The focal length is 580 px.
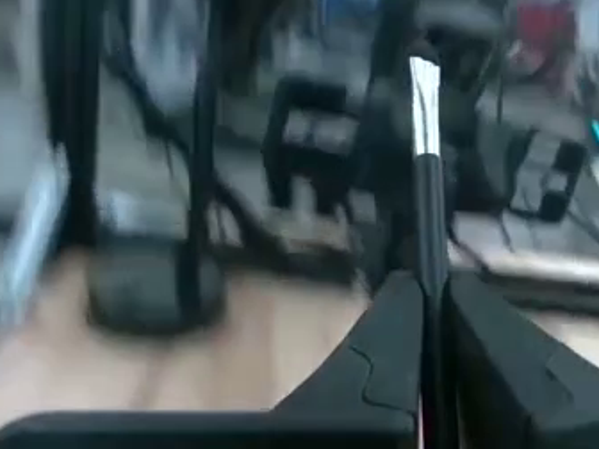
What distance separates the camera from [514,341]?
0.239 feet

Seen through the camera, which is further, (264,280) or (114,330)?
(264,280)

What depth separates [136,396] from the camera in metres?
0.460

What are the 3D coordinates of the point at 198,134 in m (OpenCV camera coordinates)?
(-0.091, -0.084, 0.546)

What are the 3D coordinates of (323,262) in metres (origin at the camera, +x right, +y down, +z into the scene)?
(0.029, 0.043, 0.664)

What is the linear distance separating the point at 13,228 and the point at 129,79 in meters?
0.226

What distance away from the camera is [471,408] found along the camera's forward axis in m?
0.078

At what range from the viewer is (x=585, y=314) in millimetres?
646

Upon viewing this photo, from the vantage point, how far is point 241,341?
543 millimetres

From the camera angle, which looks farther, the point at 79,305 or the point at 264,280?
the point at 264,280

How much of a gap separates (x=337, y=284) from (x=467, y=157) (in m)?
0.341

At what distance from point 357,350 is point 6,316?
531 millimetres

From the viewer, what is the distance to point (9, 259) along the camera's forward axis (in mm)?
559

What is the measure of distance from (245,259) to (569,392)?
605mm

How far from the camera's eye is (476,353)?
74mm

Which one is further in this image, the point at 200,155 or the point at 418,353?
the point at 200,155

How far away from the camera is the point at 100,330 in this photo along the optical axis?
526 millimetres
